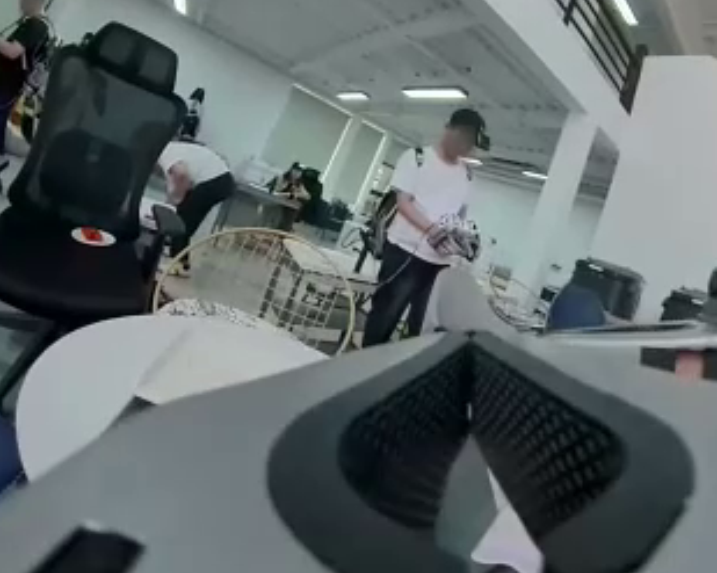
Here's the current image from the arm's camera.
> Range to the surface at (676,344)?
12.3cm.
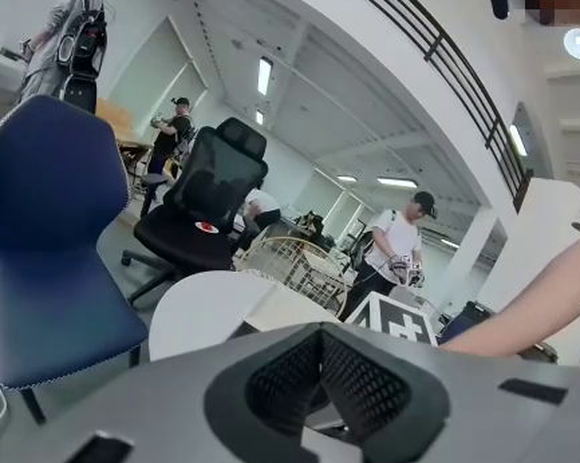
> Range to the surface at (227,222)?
134.4cm.
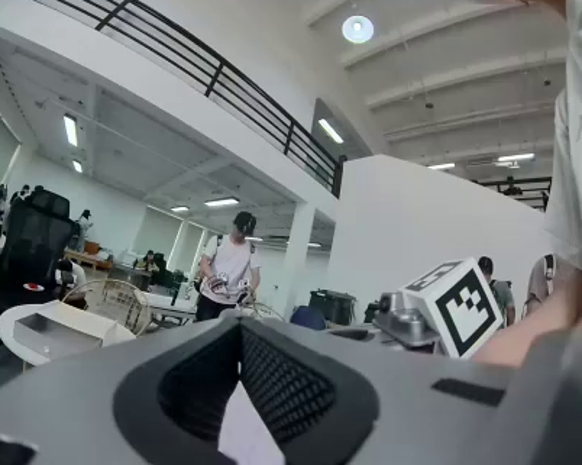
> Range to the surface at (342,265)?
382.6cm.
